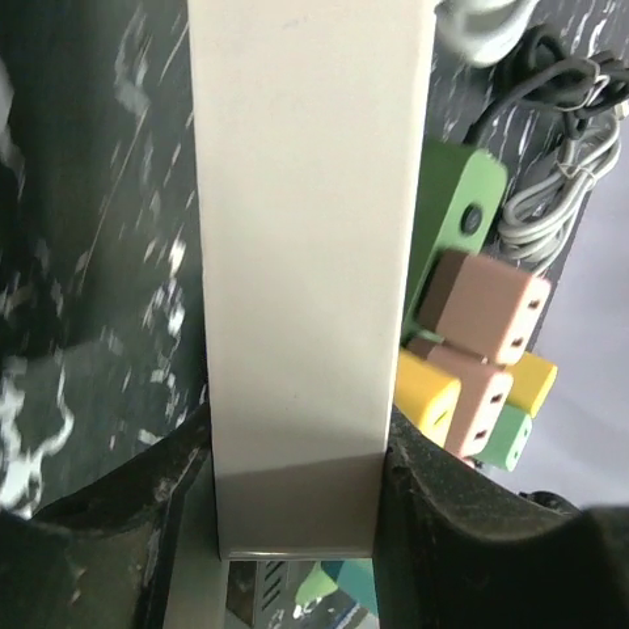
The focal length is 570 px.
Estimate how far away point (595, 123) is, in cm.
46.9
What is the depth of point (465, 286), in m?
0.25
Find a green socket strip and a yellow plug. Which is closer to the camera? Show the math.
Green socket strip: pixel (461, 180), depth ≈ 25.7 cm
Yellow plug: pixel (535, 372), depth ≈ 41.6 cm
Depths: 25.7 < 41.6
Closer: green socket strip
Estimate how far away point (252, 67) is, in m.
0.07
